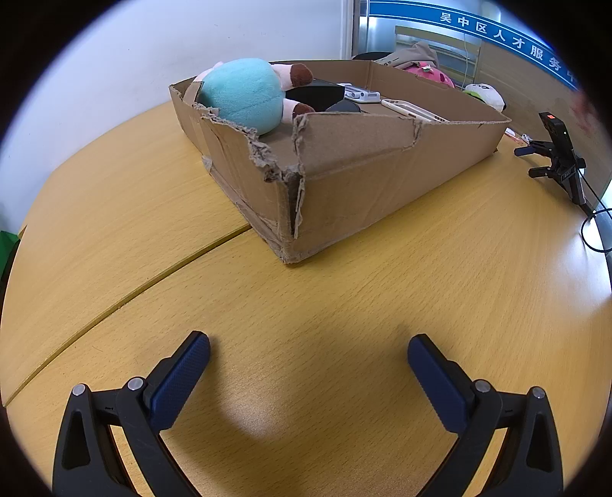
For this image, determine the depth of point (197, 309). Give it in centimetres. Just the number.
12.4
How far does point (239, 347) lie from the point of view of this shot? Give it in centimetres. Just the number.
11.2
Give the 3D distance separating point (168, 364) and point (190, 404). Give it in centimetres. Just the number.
3.6
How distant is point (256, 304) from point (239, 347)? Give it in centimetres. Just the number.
2.7
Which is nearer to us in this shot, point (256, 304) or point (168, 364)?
point (168, 364)
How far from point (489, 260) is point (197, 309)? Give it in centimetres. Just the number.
21.6
